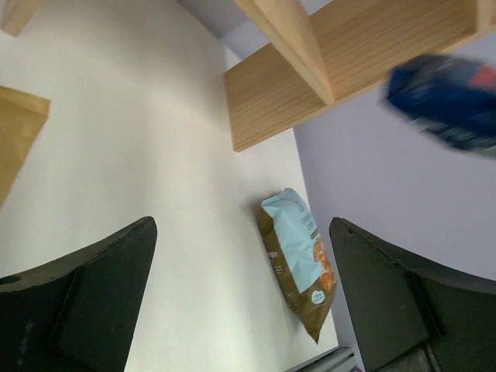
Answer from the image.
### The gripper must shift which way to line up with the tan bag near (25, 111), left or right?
Left

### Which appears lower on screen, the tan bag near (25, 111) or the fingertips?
The fingertips

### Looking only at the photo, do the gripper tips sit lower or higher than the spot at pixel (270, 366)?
Higher

